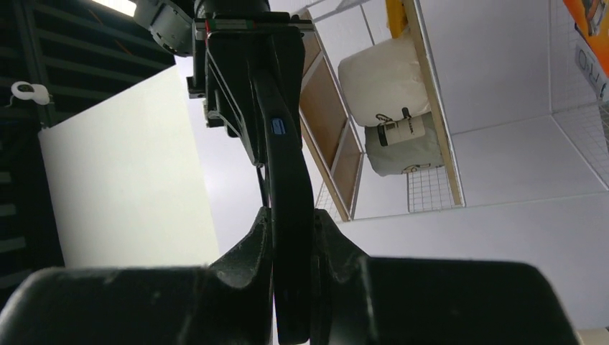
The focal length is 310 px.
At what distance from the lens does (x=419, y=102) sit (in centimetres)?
41.9

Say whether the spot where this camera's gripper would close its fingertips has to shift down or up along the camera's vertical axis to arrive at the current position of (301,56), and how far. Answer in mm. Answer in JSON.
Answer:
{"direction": "up", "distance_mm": 92}

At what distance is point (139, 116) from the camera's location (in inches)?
42.46

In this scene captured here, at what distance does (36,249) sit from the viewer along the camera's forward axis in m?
1.435

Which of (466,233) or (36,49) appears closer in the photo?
(466,233)

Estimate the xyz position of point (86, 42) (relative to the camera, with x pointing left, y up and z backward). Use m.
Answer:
(1.167, 0.702, -1.644)

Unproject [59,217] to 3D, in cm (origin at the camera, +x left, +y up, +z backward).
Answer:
(112.1, -20.2, -140.8)

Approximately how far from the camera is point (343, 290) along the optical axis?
4.5 centimetres

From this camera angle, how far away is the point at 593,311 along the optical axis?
1.897ft

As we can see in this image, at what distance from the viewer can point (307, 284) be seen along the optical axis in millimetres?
96

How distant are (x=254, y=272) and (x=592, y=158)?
718 millimetres

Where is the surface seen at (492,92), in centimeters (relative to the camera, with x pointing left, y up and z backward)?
(-37.5, 16.2, -61.5)

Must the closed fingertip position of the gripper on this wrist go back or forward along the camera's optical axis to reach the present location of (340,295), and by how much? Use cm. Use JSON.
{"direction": "back", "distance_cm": 10.3}

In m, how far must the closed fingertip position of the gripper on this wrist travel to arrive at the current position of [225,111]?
0.106

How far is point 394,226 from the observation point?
2.377 feet

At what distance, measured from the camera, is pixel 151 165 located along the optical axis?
3.575ft

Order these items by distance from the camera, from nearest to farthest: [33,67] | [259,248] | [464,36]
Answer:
[259,248] → [464,36] → [33,67]

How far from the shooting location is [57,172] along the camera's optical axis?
4.479ft

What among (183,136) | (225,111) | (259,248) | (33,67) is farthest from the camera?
(33,67)

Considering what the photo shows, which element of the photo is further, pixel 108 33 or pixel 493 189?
pixel 108 33

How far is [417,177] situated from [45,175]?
5.338 ft

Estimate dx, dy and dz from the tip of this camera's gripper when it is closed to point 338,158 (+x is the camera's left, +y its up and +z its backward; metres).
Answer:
(-0.059, 0.042, -0.355)

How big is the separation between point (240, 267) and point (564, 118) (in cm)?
70.7

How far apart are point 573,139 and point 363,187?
0.407m

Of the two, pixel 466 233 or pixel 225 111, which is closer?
pixel 225 111

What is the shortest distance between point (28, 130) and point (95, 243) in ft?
2.054

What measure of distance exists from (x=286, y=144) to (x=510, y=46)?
664 mm
